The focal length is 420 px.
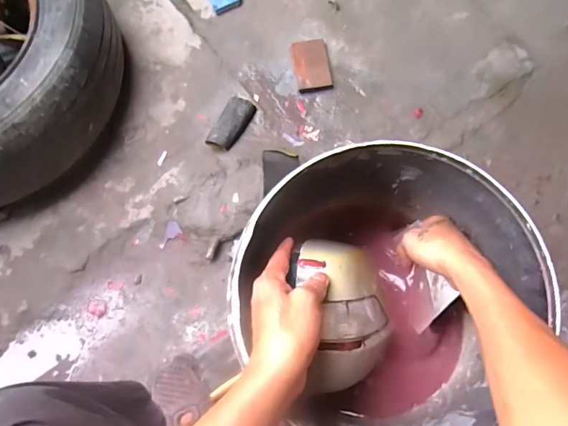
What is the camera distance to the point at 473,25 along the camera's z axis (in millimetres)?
900

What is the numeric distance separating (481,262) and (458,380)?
0.575ft

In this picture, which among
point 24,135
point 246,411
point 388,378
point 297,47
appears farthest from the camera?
point 297,47

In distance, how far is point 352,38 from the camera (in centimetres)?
90.7

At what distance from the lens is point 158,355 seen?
733mm

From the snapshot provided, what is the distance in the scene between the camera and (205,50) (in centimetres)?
90.6

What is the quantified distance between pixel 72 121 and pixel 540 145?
89.8cm

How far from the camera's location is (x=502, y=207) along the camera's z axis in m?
0.431

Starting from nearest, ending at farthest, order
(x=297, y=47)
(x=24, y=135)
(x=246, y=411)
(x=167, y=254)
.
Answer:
(x=246, y=411), (x=24, y=135), (x=167, y=254), (x=297, y=47)

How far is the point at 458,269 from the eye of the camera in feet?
1.397

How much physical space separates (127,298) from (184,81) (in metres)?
0.456

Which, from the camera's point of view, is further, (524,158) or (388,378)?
(524,158)

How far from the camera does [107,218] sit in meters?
0.789

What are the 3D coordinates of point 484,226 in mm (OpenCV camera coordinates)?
(225, 15, 474)

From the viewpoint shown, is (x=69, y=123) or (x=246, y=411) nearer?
(x=246, y=411)

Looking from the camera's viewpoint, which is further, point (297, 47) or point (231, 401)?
point (297, 47)

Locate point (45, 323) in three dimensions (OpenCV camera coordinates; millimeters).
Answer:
(-429, 199, 757)

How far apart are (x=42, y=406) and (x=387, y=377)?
405 millimetres

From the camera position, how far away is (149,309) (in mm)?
761

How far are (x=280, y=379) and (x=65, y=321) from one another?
581 millimetres

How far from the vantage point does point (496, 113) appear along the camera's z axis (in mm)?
881

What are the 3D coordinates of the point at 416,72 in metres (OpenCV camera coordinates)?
(0.275, -0.291, 0.872)

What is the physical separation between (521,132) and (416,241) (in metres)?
0.551
